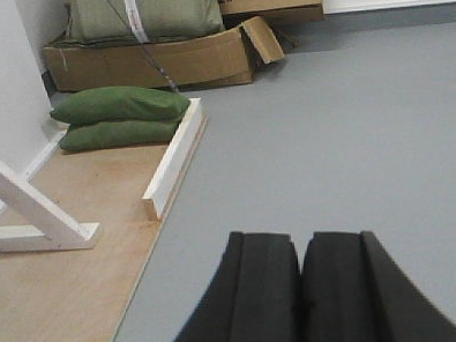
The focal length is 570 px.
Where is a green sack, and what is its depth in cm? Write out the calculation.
Position in the image: (102, 103)
Opposite edges: (56, 106), (189, 103)
Size in pixels = √((189 - 56)² + (106 - 103)²) = 133 px
True size ≈ 46.4 cm
Distance = focal length × true size / size in pixels = 570 × 46.4 / 133 = 198.9 cm
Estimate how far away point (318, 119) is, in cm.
211.6
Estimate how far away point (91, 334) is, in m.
1.300
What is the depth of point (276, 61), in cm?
267.8
